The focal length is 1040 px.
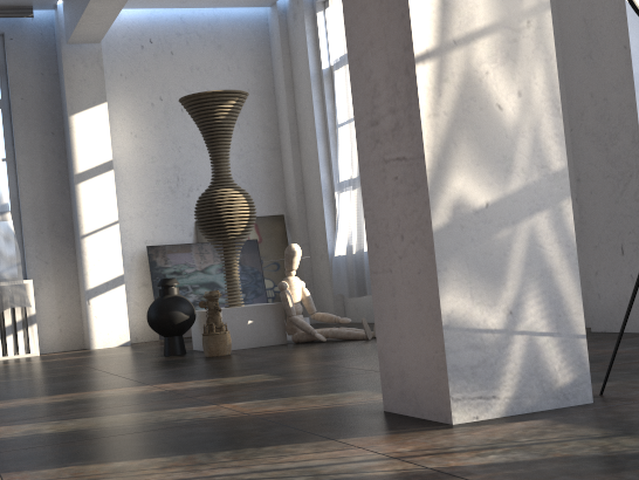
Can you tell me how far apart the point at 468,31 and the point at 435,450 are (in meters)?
1.54

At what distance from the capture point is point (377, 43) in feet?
13.1

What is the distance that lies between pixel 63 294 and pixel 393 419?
8.63 m

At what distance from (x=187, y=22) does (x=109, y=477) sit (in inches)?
398

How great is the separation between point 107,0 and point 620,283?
5799 millimetres

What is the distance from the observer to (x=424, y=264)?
3.78 m

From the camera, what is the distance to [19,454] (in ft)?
12.9

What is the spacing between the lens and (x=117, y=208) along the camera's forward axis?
481 inches

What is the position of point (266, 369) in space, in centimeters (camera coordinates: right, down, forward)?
(-35, 84, 673)

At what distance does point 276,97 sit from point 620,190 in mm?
6827

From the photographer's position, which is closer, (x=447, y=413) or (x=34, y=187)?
(x=447, y=413)

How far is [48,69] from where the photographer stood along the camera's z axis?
474 inches

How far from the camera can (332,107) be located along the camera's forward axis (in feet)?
40.0

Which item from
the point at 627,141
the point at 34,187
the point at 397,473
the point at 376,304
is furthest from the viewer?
the point at 34,187

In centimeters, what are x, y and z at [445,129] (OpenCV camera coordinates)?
(45, -39, 374)

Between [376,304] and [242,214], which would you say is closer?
[376,304]

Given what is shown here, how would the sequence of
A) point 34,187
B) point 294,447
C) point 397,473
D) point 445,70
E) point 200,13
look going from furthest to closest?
point 200,13 > point 34,187 > point 445,70 > point 294,447 > point 397,473

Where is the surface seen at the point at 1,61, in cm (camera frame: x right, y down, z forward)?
(-367, -206, 1182)

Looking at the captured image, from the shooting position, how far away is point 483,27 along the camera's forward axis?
383 cm

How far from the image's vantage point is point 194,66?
12.7 metres

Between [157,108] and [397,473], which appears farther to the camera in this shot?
[157,108]

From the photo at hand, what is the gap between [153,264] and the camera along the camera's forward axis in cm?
1217

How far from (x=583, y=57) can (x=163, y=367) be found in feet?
12.3
